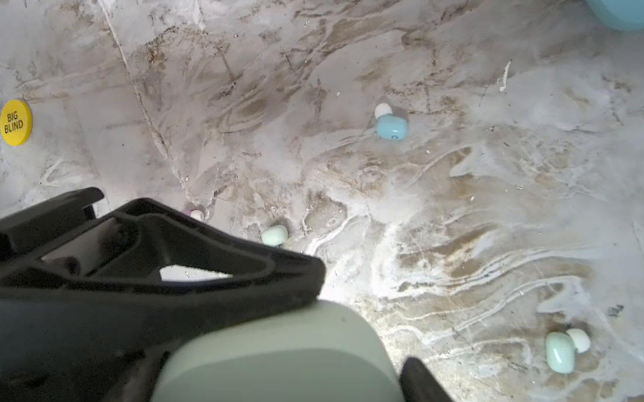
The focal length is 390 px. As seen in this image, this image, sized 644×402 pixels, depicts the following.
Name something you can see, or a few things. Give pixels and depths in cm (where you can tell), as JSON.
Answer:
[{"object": "light blue earbud", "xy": [391, 123], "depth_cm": 27.5}, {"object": "yellow BIG BLIND disc", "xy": [16, 123], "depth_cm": 40.4}, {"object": "grey marbled tabletop", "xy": [454, 66], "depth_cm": 27.1}, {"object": "mint-white earbud", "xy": [275, 234]}]

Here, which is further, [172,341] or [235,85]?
[235,85]

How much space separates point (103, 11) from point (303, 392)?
1.335 feet

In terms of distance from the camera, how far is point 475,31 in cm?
26.5

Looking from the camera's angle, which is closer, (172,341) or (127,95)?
(172,341)

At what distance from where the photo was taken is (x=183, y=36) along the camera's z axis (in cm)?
33.2

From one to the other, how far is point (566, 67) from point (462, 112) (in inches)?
2.46

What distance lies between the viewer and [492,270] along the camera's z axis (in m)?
0.28

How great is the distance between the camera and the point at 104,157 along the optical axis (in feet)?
1.23

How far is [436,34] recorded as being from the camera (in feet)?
0.89

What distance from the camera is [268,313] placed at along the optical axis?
0.10m

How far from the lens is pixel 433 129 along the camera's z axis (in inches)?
10.99

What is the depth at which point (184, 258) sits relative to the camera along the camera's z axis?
13.2cm

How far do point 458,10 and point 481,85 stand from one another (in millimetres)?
50

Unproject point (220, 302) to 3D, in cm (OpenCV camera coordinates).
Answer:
(-2.4, 2.2, 9.2)

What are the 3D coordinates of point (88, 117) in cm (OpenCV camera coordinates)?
(-24.3, -8.1, 37.5)

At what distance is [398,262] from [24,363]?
0.24m

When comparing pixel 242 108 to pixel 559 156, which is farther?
pixel 242 108
